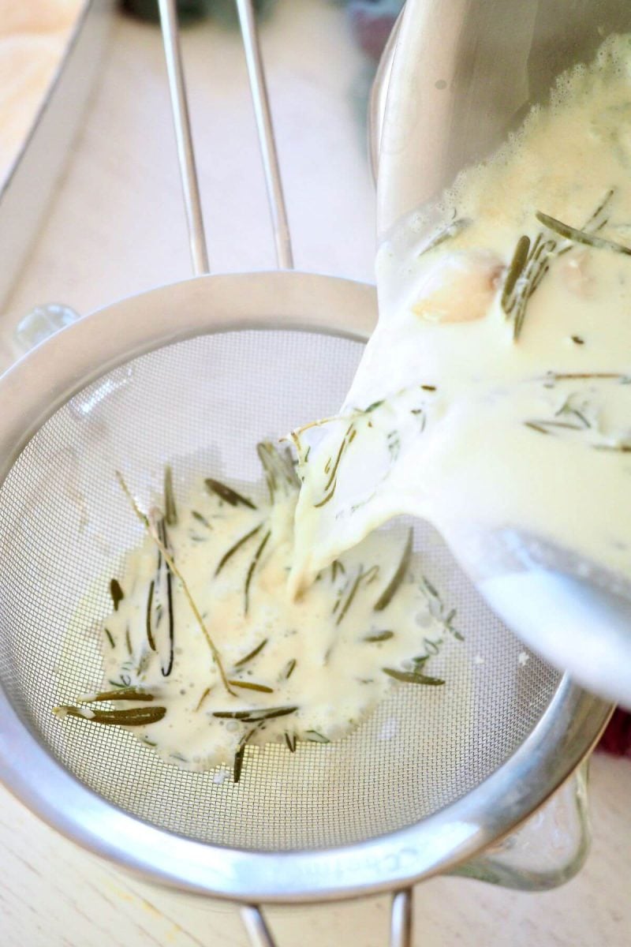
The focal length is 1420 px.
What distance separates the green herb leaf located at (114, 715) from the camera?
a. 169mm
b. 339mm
b
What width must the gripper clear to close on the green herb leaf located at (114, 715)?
3mm
